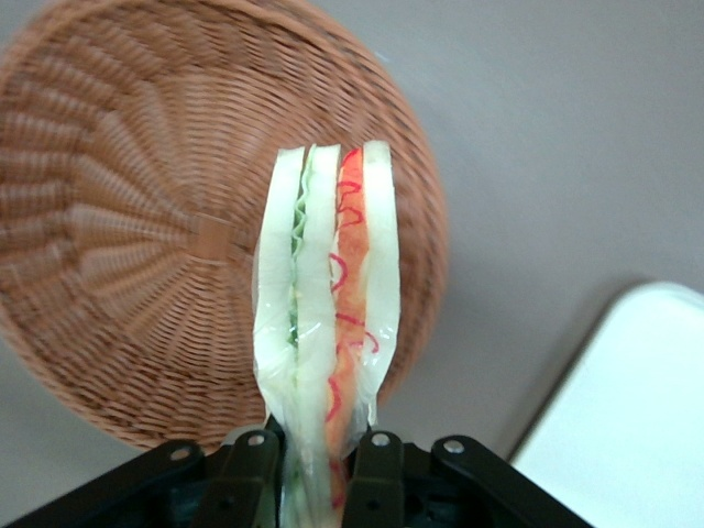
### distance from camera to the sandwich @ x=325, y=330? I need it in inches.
5.4 in

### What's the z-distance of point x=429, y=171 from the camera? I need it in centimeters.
22.5 cm

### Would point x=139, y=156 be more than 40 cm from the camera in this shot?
No

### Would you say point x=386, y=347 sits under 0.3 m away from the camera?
Yes

